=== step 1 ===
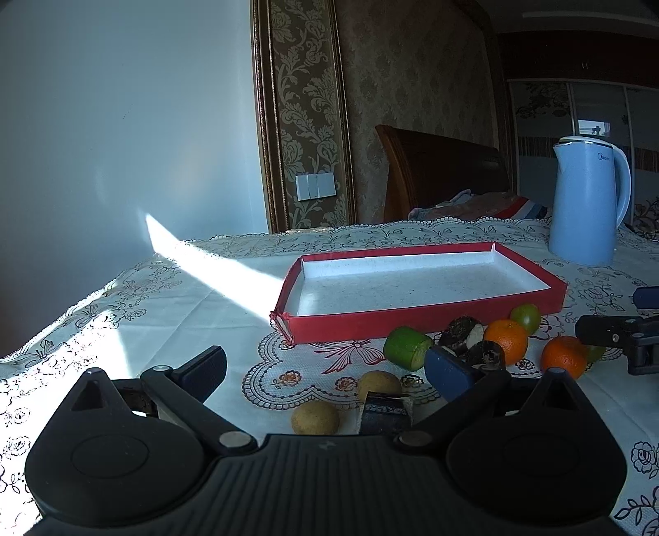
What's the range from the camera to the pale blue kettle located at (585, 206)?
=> Along the camera's viewing axis, the pale blue kettle located at (585, 206) is 39 cm out.
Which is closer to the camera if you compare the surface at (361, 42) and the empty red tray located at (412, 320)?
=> When the surface at (361, 42) and the empty red tray located at (412, 320) are compared by distance to the camera, the closer is the empty red tray located at (412, 320).
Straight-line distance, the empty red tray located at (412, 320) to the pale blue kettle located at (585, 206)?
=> Straight-line distance, the empty red tray located at (412, 320) to the pale blue kettle located at (585, 206): 42 cm.
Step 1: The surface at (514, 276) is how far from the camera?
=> Relative to the camera, the surface at (514, 276) sits at a depth of 38 cm.
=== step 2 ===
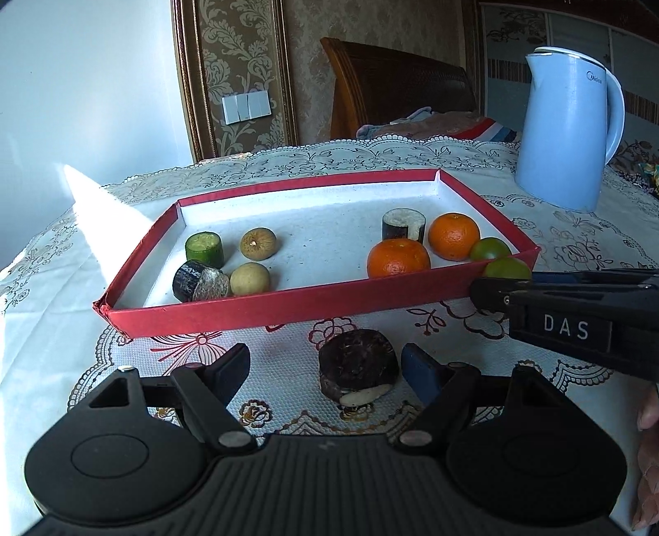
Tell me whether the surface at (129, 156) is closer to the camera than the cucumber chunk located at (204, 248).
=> No
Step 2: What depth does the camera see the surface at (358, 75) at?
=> Seen from the camera, the surface at (358, 75) lies at a depth of 107 cm.
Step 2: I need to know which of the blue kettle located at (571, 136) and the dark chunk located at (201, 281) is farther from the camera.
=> Comparing how far the blue kettle located at (571, 136) and the dark chunk located at (201, 281) are from the camera, the farther is the blue kettle.
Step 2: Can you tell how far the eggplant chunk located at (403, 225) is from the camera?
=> Measured from the camera, the eggplant chunk located at (403, 225) is 22 cm away.
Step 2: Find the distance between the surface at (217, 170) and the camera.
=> Relative to the camera, the surface at (217, 170) sits at a depth of 53 cm.
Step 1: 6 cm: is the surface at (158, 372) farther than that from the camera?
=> Yes
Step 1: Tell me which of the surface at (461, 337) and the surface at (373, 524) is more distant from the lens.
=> Of the pair the surface at (461, 337) and the surface at (373, 524), the one farther out is the surface at (461, 337).
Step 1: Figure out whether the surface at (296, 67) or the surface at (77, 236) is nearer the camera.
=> Between the surface at (296, 67) and the surface at (77, 236), the nearer to the camera turns out to be the surface at (77, 236).
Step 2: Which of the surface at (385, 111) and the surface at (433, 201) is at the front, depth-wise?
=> Between the surface at (385, 111) and the surface at (433, 201), the lens is nearest to the surface at (433, 201).
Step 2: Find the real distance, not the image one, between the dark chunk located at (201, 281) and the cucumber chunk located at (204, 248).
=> The distance from the dark chunk located at (201, 281) to the cucumber chunk located at (204, 248) is 6 cm.
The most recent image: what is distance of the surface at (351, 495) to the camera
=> The distance between the lens and the surface at (351, 495) is 4 cm.
